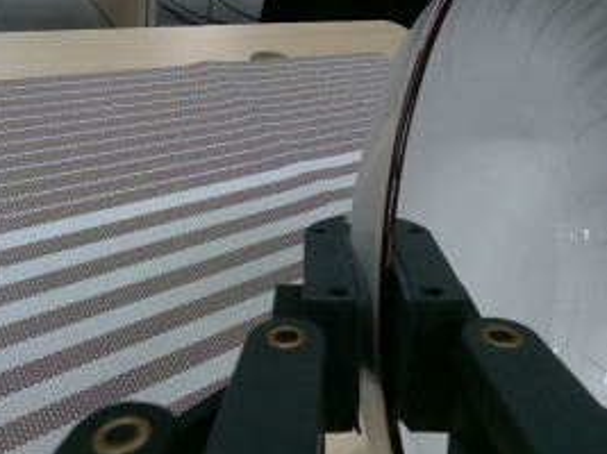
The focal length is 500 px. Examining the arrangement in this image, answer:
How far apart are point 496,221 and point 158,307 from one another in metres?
0.170

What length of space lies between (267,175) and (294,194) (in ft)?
0.080

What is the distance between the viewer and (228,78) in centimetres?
43.5

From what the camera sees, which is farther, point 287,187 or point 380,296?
point 287,187

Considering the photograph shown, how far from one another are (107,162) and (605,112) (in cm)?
27.7

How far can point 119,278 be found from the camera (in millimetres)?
258

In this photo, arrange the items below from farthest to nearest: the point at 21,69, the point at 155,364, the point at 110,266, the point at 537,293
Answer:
the point at 21,69 → the point at 110,266 → the point at 155,364 → the point at 537,293

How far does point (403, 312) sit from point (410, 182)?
0.188 ft

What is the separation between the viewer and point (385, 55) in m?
0.564

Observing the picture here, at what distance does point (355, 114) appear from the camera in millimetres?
445

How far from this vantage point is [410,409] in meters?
0.075

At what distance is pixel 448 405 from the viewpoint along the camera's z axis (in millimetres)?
74

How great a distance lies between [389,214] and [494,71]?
7.9cm

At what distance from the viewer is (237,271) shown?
27.9cm

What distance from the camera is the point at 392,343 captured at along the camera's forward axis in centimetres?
8.2

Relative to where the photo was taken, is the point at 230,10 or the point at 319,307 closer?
the point at 319,307

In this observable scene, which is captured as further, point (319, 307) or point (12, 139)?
point (12, 139)

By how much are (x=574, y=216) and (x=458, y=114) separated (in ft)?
0.245

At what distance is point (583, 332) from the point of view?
17.8 centimetres

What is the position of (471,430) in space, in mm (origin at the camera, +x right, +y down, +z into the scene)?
(23, 28, 67)

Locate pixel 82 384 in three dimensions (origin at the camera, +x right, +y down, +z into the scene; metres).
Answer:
(-0.094, 0.068, 0.214)

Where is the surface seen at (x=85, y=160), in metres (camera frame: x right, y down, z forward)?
(-0.138, -0.042, 0.317)

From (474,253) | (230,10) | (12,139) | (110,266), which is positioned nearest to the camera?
(474,253)
